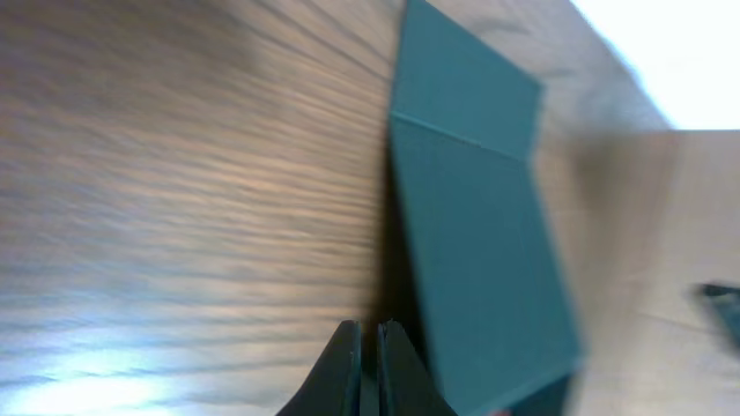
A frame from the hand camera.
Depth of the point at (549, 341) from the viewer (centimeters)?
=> about 27.6 centimeters
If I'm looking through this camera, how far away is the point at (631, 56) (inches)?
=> about 19.5 inches
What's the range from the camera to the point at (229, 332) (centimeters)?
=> about 18.9 centimeters
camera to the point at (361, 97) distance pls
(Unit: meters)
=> about 0.224 meters
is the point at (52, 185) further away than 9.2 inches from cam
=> no
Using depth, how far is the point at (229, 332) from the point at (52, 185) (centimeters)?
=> about 9.9 centimeters
